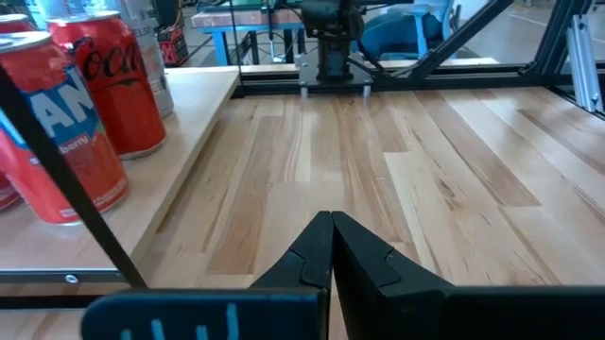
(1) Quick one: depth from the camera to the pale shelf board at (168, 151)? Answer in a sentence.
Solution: The scene depth at the pale shelf board at (168, 151) is 31.2 cm.
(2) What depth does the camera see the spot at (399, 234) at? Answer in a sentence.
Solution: From the viewpoint of this photo, the spot at (399, 234) is 26.7 cm away.
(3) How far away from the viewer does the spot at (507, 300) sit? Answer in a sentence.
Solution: From the lens, the spot at (507, 300) is about 3.5 cm away.
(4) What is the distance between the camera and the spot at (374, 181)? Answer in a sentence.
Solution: The spot at (374, 181) lies at roughly 33.0 cm from the camera.
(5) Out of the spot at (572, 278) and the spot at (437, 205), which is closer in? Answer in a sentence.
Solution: From the camera's viewpoint, the closer of the spot at (572, 278) and the spot at (437, 205) is the spot at (572, 278).
